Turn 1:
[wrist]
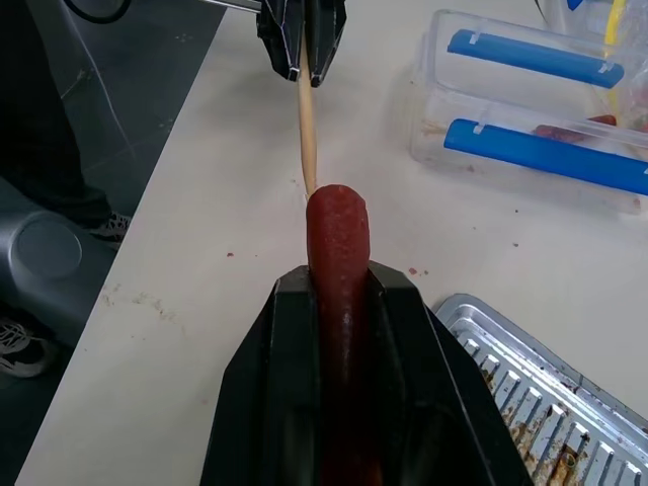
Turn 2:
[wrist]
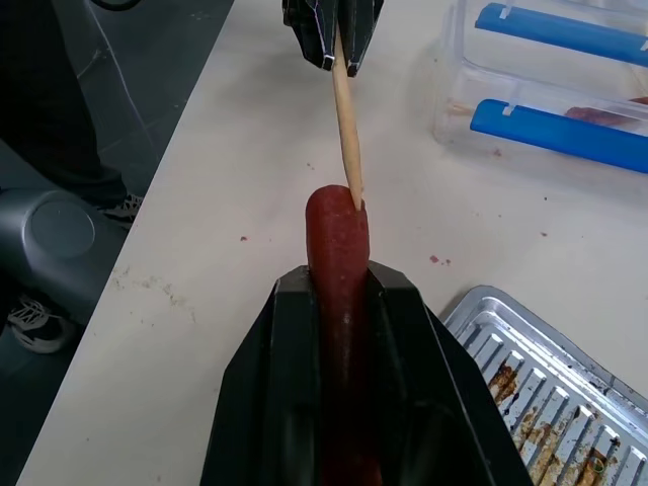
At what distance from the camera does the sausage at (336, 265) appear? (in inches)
The camera is 3.3in from the sausage at (336, 265).

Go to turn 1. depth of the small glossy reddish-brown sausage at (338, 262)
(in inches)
Its depth is about 3.4in.

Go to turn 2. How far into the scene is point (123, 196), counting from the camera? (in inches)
Estimated at 43.2in.

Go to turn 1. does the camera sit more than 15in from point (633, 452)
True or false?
False

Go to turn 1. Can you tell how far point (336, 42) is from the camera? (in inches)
Somewhere near 6.2in.

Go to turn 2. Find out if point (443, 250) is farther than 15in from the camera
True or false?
False

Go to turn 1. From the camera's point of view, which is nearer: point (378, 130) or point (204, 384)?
Point (204, 384) is nearer the lens.

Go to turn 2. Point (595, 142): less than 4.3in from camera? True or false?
False

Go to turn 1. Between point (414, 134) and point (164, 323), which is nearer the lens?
It looks like point (164, 323) is nearer.

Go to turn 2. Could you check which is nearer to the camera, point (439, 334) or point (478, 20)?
Point (439, 334) is nearer.

